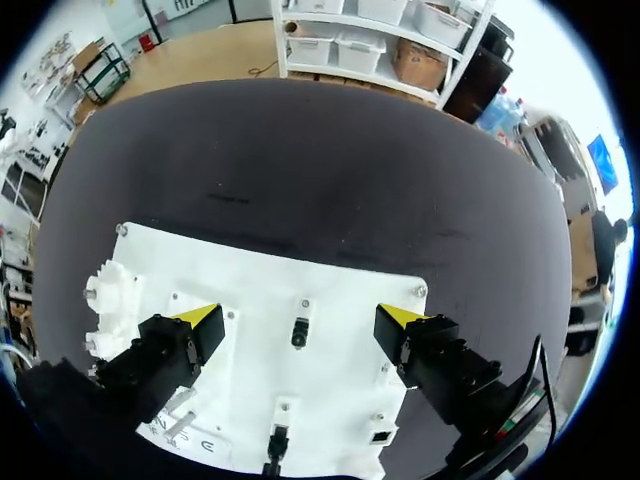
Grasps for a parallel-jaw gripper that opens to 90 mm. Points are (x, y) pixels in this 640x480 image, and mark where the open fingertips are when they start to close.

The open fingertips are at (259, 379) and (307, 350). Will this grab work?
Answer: No

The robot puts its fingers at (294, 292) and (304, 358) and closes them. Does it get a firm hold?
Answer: Yes

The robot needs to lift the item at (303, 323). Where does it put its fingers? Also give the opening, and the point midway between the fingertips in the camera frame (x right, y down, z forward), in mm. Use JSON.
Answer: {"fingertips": [[279, 323], [324, 327]], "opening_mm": 30, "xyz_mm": [-4, 60, 128]}

